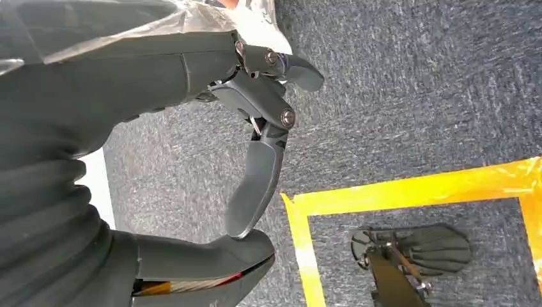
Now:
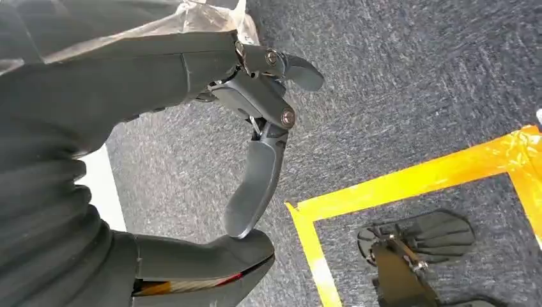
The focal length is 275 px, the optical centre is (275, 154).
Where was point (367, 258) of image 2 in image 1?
[359, 262]
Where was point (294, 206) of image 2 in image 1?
[290, 198]
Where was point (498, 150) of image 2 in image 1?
[513, 174]
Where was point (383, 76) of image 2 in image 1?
[405, 78]
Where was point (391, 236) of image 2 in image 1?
[388, 244]
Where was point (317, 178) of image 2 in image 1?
[318, 173]
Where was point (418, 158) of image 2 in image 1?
[427, 169]
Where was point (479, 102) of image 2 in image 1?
[503, 122]
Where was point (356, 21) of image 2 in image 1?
[386, 14]
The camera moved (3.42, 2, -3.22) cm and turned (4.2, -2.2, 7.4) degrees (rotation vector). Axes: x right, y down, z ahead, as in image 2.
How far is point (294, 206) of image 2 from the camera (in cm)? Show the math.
In image 1: (290, 198)
Lens distortion: small
Without the rotation = (290, 198) rotated by (-4.2, 2.2, -7.4) degrees = (308, 216)
Parallax in x = 308 − 294 = 14 px
Pixels from centre = 308 − 275 = 33 px
Depth = (focal length × move right − pixels from centre × move ahead) ÷ parallax = (275 × 3.42 − 33 × (-3.22)) ÷ 14 = (940.5 − (-106.26)) ÷ 14 = 1046.76 ÷ 14 = 74.8 cm
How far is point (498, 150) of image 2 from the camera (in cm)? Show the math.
In image 1: (513, 174)
Lens distortion: small
Without the rotation = (513, 174) rotated by (-4.2, 2.2, -7.4) degrees = (535, 163)
Parallax in x = 535 − 498 = 37 px
Pixels from centre = 535 − 275 = 260 px
Depth = (focal length × move right − pixels from centre × move ahead) ÷ parallax = (275 × 3.42 − 260 × (-3.22)) ÷ 37 = (940.5 − (-837.2)) ÷ 37 = 1777.7 ÷ 37 = 48.0 cm
